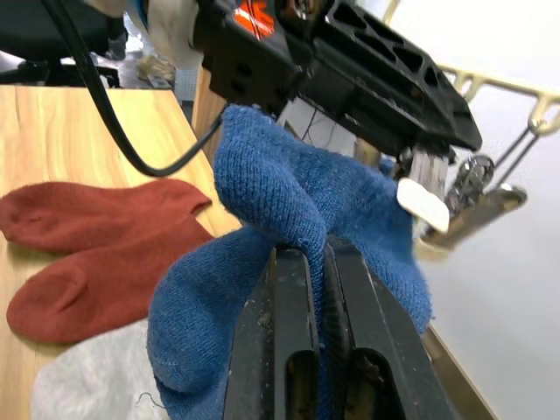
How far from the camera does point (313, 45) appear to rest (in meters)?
0.107

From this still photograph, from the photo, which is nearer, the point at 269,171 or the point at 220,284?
the point at 269,171

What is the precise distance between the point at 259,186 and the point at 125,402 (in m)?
0.215

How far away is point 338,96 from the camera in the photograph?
11.7 centimetres

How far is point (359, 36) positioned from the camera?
10.9cm

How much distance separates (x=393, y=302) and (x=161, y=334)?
85 mm

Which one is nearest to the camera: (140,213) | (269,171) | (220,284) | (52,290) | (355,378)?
(355,378)

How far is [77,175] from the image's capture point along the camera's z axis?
0.362 meters

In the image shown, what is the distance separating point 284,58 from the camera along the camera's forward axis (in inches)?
3.83

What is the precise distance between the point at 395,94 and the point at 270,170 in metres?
0.052

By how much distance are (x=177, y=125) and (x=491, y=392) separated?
3.356 feet

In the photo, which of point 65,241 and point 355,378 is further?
point 65,241

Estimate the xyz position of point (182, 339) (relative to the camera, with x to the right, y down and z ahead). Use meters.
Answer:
(-0.033, 0.044, 0.115)

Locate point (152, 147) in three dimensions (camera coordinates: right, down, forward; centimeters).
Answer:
(-16.4, -7.8, 43.5)

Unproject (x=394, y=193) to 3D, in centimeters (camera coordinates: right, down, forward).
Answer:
(3.7, -0.5, 11.1)

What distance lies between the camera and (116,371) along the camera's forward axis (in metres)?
0.234

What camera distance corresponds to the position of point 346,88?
0.113 meters

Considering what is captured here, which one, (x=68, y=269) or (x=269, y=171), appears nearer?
(x=269, y=171)

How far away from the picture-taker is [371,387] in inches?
2.37

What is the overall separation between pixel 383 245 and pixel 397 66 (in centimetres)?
5.7

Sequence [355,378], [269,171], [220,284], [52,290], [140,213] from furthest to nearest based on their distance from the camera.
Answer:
[140,213] → [52,290] → [220,284] → [269,171] → [355,378]

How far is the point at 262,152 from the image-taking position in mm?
96
